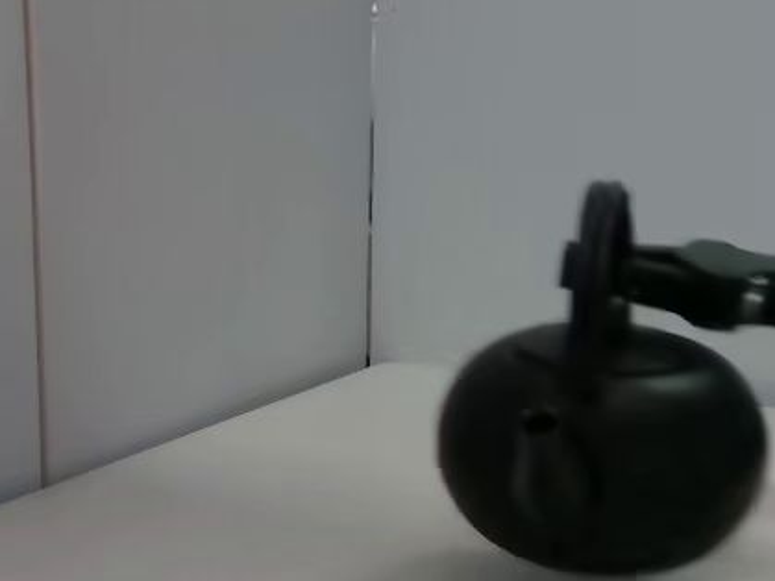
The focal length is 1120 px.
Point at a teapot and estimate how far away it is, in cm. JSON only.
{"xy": [603, 448], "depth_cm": 40.0}
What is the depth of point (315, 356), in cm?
90.7
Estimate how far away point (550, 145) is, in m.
0.881
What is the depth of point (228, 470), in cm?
67.8
